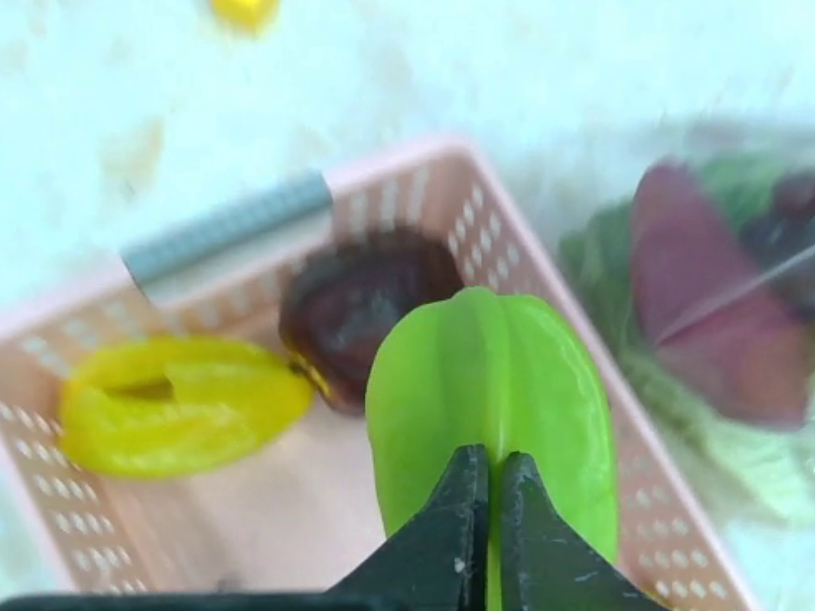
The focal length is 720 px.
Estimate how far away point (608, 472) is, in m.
0.162
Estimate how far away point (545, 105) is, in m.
0.413
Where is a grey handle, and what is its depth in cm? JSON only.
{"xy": [297, 200], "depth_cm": 27.6}
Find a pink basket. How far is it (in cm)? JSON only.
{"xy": [263, 527], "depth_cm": 32.2}
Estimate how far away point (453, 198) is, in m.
0.326
